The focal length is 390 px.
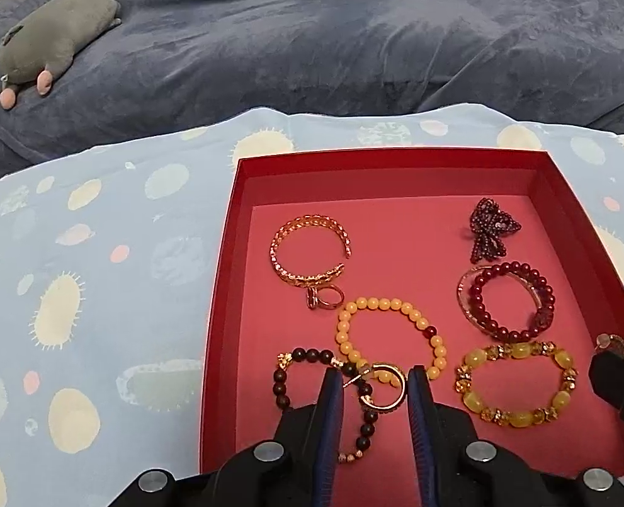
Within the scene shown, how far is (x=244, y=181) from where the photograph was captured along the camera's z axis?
11.12 inches

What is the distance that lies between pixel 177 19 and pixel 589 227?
106.9 cm

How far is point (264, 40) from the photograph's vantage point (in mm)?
706

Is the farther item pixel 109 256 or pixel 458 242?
pixel 109 256

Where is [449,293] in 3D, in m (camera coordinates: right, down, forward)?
(0.091, 0.026, 0.246)

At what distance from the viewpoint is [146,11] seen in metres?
0.958

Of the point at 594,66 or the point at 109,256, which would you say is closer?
the point at 109,256

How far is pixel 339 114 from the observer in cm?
78.2

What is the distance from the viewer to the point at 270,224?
29.6cm

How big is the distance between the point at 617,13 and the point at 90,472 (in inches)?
55.51

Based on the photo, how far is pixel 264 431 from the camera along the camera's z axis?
20.0 centimetres

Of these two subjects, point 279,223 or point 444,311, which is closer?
point 444,311

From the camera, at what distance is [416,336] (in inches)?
9.00

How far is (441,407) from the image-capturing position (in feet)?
0.302

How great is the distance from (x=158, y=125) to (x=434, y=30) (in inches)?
24.34

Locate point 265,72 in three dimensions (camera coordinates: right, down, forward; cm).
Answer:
(-10.3, -36.1, 71.7)

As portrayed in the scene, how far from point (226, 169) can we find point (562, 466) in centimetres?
35.0
